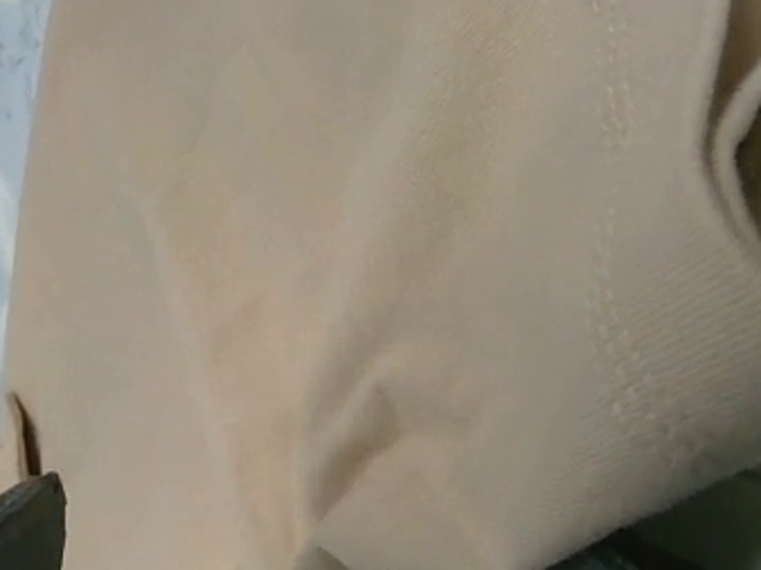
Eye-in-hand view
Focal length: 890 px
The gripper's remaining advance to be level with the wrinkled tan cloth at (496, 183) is 0.026 meters.
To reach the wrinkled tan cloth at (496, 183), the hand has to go right.
